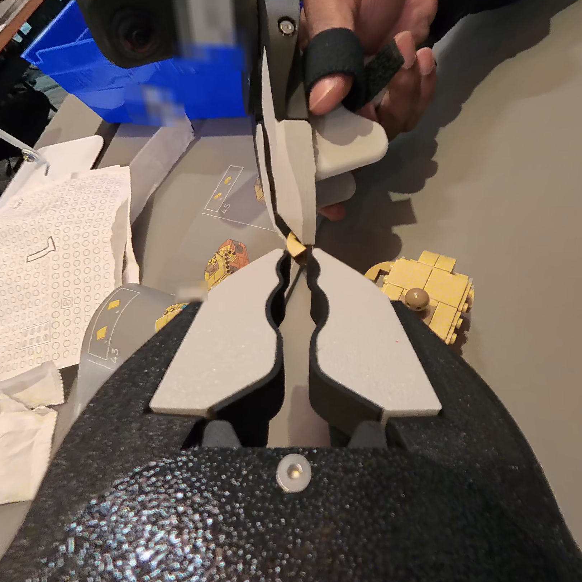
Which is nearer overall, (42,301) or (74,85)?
(42,301)

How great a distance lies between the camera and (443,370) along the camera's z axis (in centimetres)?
7.2

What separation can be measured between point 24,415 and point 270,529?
0.298 meters

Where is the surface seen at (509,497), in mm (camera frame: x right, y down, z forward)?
(38, 35, 50)

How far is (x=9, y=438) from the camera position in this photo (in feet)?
0.778

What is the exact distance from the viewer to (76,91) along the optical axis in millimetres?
362

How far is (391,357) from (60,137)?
60.2 cm

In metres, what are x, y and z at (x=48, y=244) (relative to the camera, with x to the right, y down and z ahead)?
(-0.228, -0.044, 0.277)

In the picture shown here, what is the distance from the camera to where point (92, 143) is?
0.402 meters

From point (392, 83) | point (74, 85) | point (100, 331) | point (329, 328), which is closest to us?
point (329, 328)

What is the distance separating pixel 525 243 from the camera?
0.176 metres

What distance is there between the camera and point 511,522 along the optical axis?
45 millimetres

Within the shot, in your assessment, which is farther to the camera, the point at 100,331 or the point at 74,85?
the point at 74,85

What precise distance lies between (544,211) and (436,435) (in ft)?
0.645

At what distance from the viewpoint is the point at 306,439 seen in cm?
17.9

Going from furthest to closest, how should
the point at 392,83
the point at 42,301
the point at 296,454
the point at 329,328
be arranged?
the point at 42,301, the point at 392,83, the point at 329,328, the point at 296,454

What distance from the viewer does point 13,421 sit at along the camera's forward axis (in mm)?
242

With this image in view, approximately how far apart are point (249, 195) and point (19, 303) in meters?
0.236

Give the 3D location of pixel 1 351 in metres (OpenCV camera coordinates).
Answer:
(-0.260, 0.054, 0.272)

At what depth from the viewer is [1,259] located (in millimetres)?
288

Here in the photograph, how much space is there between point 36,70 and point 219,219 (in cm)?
373.1

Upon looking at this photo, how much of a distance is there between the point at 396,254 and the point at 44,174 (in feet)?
1.588

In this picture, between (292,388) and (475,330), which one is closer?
(475,330)
